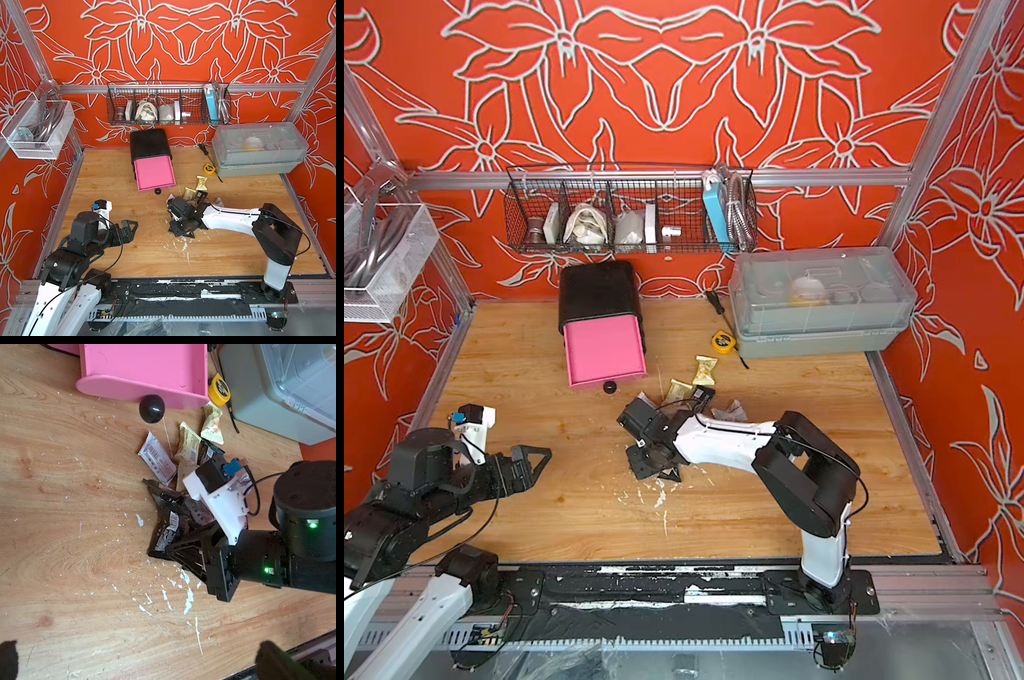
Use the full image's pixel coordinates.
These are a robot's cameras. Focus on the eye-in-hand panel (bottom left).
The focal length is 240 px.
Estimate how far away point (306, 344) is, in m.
0.44
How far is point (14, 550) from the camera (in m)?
0.26
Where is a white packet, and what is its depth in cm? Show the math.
Location: (156, 457)
Opposite edges: (144, 442), (173, 480)
Span in the image = sqrt((173 - 144)^2 + (480 - 442)^2) = 48 px
True span ≈ 7.3 cm
Distance from the camera = focal length * true span / span in the image = 240 * 7.3 / 48 = 36.5 cm
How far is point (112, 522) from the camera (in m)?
0.33
